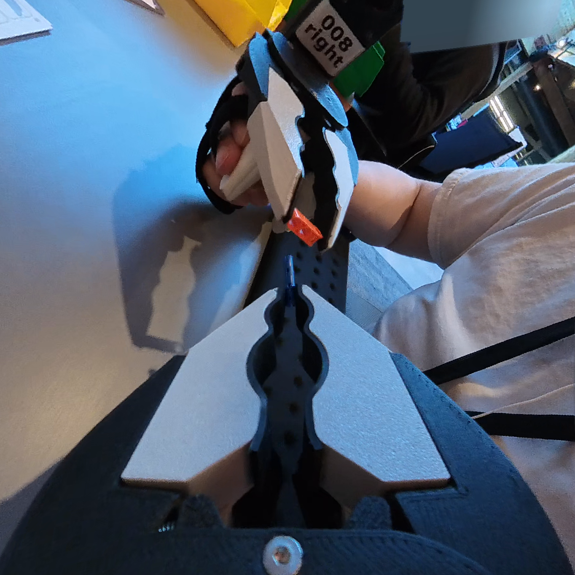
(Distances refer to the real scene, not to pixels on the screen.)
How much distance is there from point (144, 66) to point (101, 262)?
23.4cm

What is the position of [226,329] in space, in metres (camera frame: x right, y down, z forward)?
(-0.019, 0.014, 0.106)

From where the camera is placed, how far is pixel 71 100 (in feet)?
0.828

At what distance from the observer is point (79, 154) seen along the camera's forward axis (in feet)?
0.762

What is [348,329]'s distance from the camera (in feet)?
0.345

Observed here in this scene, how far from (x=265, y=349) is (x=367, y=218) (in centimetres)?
34.8

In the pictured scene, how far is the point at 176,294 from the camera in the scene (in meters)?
0.227

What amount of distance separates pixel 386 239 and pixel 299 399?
29.2 cm

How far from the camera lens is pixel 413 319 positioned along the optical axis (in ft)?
1.071

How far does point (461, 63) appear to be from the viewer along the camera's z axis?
0.983 metres

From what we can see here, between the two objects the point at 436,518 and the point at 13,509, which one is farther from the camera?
the point at 13,509

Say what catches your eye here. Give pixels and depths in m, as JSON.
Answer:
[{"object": "grey table", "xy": [63, 222], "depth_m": 0.199}, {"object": "orange beam", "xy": [303, 227], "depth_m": 0.166}, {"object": "small blue pin", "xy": [288, 272], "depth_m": 0.155}]

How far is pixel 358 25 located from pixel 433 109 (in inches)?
38.58

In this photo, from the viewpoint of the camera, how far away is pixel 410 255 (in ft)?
1.508

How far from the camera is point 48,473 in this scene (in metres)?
0.134

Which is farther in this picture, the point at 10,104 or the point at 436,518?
the point at 10,104

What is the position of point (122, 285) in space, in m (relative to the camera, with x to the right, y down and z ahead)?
(-0.096, 0.001, 0.203)

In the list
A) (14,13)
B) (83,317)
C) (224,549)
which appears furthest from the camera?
(14,13)
